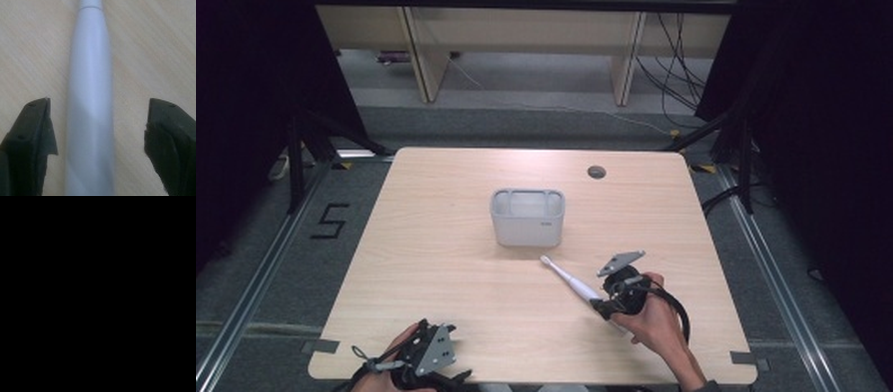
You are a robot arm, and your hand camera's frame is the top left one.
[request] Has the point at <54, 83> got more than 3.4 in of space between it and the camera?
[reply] Yes
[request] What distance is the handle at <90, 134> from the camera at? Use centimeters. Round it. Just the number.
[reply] 12
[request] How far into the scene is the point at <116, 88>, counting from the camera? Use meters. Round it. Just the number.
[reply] 0.16
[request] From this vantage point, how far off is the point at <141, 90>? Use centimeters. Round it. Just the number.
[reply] 16
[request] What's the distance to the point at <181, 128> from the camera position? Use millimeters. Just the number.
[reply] 78
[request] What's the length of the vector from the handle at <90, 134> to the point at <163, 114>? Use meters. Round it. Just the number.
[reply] 0.05
